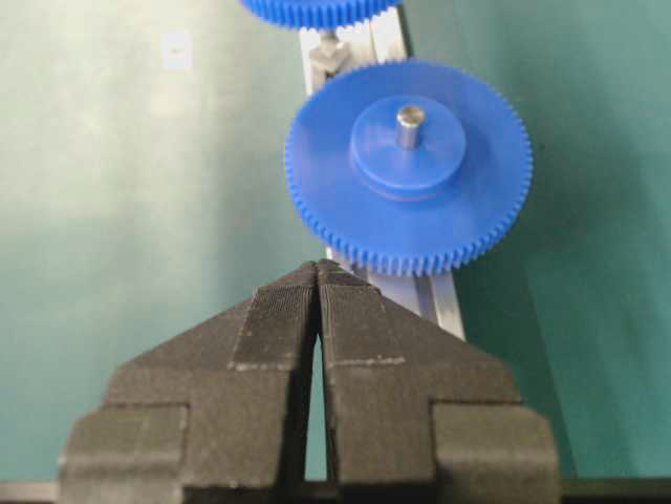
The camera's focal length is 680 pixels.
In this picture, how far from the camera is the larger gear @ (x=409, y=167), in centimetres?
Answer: I'd say 31.3cm.
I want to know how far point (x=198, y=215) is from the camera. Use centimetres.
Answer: Approximately 37.5cm.
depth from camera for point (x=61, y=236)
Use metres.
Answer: I'd say 0.371m.
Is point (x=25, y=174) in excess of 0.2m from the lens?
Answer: Yes.
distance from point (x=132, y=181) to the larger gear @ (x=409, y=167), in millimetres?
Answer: My estimate is 165mm.
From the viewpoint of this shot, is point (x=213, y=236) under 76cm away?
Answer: Yes.
